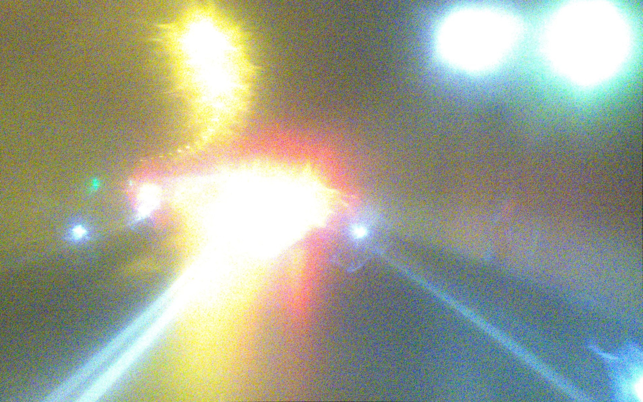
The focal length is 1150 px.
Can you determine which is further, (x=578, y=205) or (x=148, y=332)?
(x=578, y=205)

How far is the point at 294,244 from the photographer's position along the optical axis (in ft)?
96.7

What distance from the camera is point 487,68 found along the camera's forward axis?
1995 centimetres

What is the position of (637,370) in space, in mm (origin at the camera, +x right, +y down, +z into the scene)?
(2316, 1256, 8366)

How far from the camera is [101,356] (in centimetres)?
937

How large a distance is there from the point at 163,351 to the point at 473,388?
3048 mm

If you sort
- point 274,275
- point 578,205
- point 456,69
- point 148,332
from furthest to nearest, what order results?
point 274,275 → point 456,69 → point 578,205 → point 148,332

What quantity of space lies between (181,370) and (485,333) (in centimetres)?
381

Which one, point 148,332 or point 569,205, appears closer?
point 148,332

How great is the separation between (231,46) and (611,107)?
17019mm

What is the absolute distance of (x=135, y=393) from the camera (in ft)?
26.9

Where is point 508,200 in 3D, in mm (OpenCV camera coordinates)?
(3359, 65, 20407)

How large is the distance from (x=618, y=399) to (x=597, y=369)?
1.03 meters

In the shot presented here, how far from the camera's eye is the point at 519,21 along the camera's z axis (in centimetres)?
1768

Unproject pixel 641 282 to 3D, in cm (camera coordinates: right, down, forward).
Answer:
(339, 89, 1206)

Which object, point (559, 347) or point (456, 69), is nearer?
point (559, 347)

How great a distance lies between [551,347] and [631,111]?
13.0ft

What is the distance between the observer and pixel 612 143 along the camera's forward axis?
13.8m

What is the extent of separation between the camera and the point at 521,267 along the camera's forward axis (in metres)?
17.5

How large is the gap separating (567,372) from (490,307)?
434 centimetres

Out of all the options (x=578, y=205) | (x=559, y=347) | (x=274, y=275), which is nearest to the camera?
(x=559, y=347)

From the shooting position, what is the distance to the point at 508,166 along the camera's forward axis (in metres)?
20.0

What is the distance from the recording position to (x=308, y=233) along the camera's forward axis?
96.5ft
